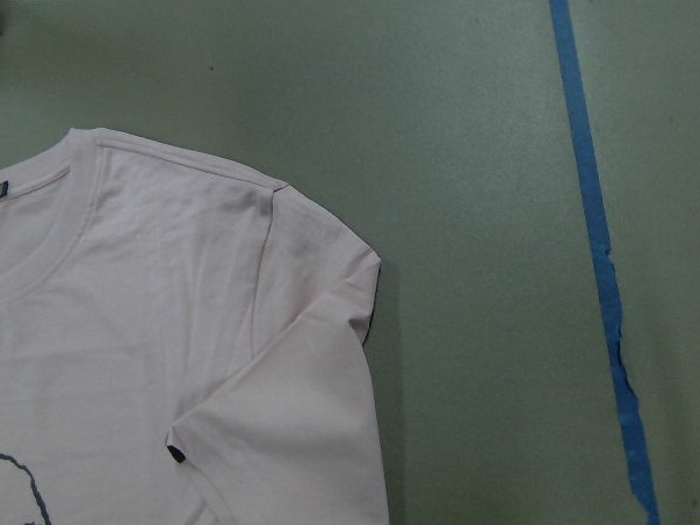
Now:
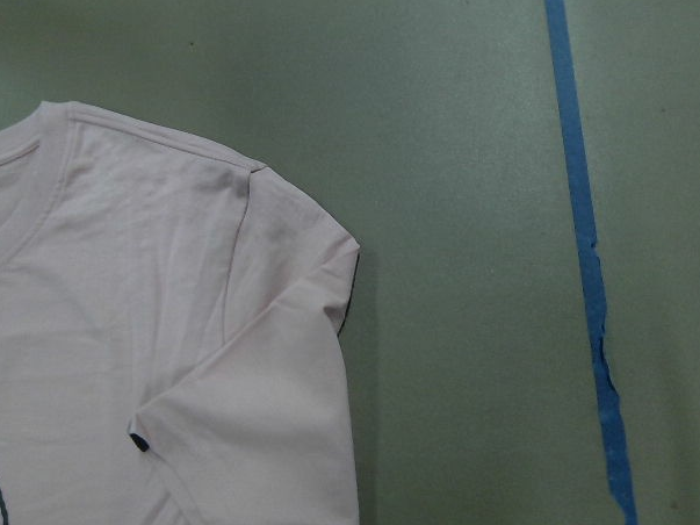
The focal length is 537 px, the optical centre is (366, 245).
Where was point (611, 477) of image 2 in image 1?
[632, 477]
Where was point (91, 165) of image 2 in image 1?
[119, 188]
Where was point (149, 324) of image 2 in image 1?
[180, 340]
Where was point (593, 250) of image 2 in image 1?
[607, 257]
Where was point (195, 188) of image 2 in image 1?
[221, 208]
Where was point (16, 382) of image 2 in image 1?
[55, 399]
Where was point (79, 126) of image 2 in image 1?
[107, 151]
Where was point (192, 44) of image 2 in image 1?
[212, 69]
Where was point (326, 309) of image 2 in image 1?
[351, 321]
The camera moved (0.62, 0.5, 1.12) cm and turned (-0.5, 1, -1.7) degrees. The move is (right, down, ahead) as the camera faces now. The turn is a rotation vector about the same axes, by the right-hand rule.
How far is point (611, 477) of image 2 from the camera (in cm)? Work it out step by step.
Match in image 1: (632, 477)
Lens distortion: small
With the camera's turn undone = (632, 477) rotated by (0.5, -1, 1.7) degrees = (613, 477)
Shift in x = 613 - 611 = 2 px, too small to triangulate
Depth by eye ≈ 24.1 cm
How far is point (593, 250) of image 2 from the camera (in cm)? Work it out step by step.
Match in image 1: (607, 257)
Lens distortion: small
With the camera's turn undone = (607, 257) rotated by (0.5, -1, 1.7) degrees = (595, 259)
Shift in y = 259 - 250 = 9 px, too small to triangulate
Depth by eye ≈ 26.6 cm
